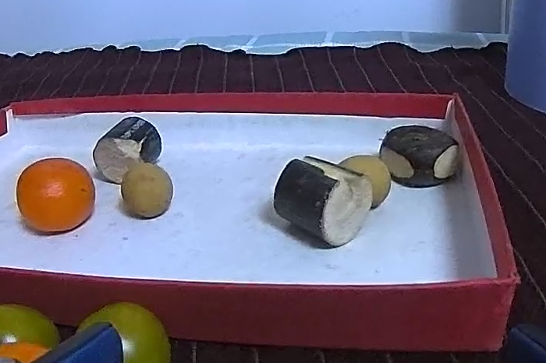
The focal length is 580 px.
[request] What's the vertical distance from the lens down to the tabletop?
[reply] About 150 mm
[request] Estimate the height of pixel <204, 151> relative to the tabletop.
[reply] About 0 mm
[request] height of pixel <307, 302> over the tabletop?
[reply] About 26 mm
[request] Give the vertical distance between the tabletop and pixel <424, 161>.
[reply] About 19 mm
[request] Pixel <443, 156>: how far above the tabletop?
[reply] About 20 mm
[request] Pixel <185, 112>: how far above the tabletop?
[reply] About 23 mm
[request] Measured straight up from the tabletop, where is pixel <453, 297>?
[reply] About 28 mm
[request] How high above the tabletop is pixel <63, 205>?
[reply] About 18 mm
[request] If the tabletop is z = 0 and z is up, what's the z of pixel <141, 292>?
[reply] About 28 mm
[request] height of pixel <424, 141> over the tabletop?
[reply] About 24 mm
